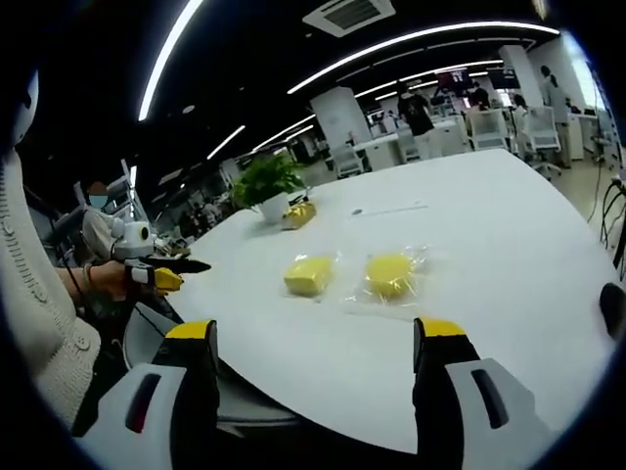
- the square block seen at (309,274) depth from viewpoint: 16.1 in
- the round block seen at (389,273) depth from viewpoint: 12.6 in
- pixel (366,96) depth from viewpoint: 198.8 in
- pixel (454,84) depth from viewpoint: 79.6 in
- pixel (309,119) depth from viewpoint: 211.4 in
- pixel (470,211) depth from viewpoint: 16.1 in
